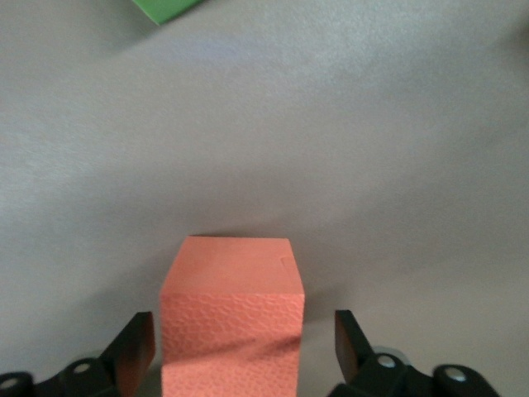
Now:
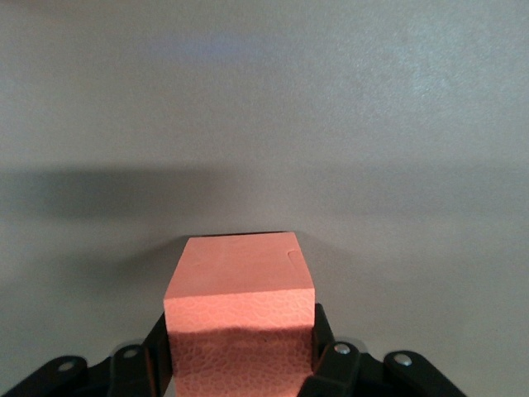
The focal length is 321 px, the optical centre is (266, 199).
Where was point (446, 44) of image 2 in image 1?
[91, 230]
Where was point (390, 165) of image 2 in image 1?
[109, 336]
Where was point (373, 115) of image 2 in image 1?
[68, 307]
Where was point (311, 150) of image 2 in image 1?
[36, 352]
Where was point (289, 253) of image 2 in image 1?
moved
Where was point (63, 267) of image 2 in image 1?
out of view
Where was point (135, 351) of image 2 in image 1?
on the gripper
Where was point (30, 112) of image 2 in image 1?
out of view
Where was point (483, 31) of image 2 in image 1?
[114, 207]
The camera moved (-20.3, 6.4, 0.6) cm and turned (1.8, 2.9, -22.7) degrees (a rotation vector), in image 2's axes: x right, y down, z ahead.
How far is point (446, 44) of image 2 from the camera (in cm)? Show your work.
Match in image 1: (91, 230)
Lens distortion: small
Without the rotation = (91, 230) rotated by (-1.8, -2.9, 22.7) degrees = (69, 166)
Parallax in x = 69 - 446 = -377 px
Pixels from centre = 69 - 266 = -197 px
Depth = (focal length * move right - pixels from centre * move ahead) / parallax = (321 * (-20.3) - (-197) * 0.6) / (-377) = (-6516.3 - (-118.2)) / (-377) = -6398.1 / (-377) = 17.0 cm
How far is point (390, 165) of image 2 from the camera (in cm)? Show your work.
Match in image 1: (109, 336)
Lens distortion: small
Without the rotation = (109, 336) rotated by (-1.8, -2.9, 22.7) degrees = (42, 274)
Parallax in x = 42 - 390 = -348 px
Pixels from centre = 42 - 266 = -224 px
Depth = (focal length * move right - pixels from centre * move ahead) / parallax = (321 * (-20.3) - (-224) * 0.6) / (-348) = (-6516.3 - (-134.4)) / (-348) = -6381.9 / (-348) = 18.3 cm
